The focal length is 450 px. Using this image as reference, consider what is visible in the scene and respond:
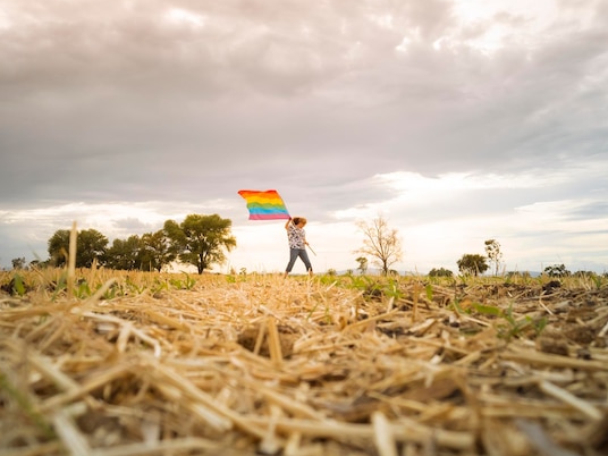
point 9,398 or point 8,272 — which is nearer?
point 9,398

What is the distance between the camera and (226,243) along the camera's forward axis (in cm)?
6473

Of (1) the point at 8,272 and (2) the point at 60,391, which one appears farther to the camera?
(1) the point at 8,272

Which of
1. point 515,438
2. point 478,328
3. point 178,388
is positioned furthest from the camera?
point 478,328

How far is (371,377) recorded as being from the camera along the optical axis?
2557 millimetres

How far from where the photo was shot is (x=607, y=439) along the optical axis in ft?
5.83

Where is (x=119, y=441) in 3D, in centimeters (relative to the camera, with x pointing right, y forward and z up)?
(-76, 186, -89)

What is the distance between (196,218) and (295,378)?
63598 mm

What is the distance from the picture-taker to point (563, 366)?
8.43ft

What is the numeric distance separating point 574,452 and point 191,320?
3.35 m

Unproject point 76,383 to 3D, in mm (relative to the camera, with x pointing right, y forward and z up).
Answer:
(-1101, 2173, -756)

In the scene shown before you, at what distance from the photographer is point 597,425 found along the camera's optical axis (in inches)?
70.2

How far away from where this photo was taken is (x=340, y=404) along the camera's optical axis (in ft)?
7.16

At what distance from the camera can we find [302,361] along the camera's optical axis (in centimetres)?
289

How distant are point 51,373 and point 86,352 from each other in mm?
663

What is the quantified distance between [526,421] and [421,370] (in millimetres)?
633

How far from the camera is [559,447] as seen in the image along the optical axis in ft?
5.73

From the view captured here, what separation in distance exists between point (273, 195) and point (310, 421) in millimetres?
18441

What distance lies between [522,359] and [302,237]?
47.3 feet

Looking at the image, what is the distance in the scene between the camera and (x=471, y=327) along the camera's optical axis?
3.84 m

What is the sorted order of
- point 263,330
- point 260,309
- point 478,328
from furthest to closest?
point 260,309, point 478,328, point 263,330

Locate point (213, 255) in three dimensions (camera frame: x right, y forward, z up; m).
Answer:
(-12.80, 63.78, -3.98)

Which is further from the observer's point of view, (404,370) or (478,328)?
(478,328)
